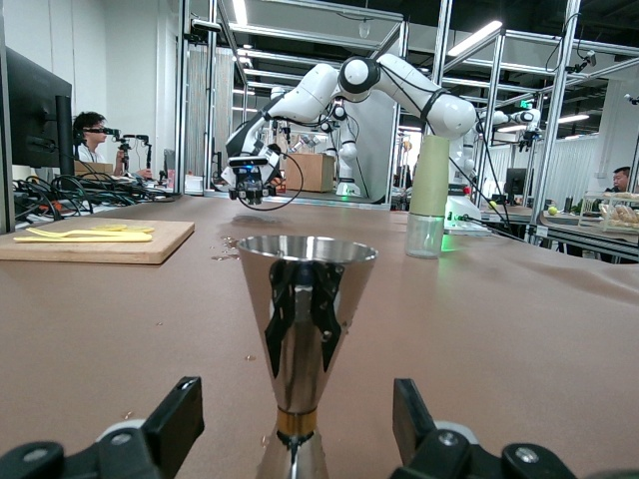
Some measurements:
Find the depth of the point at (x=294, y=413). Roughly is fine. Don't use digits.
One hundred thirty-six millimetres

The polished steel double-cone jigger at (x=305, y=329) — depth? Roughly is fine. Don't use digits.
One hundred eighteen millimetres

In this picture, how far from the camera is the point at (x=571, y=452)? Roughly is fine. Don't use digits.
Two hundred fourteen millimetres

How far from the camera would you say the point at (x=80, y=386) is? Roughly is fine. Don't use digits.
Two hundred thirty-eight millimetres

So how far away from us is the point at (x=275, y=109) in this picture? Roughly is fine. Don't use digits.
One thousand one hundred forty-five millimetres

nearer the camera? the point at (x=362, y=72) or the point at (x=571, y=23)
The point at (x=362, y=72)

Say the depth of the point at (x=597, y=389). Roughly is fine. Don't use digits.
Two hundred eighty-seven millimetres

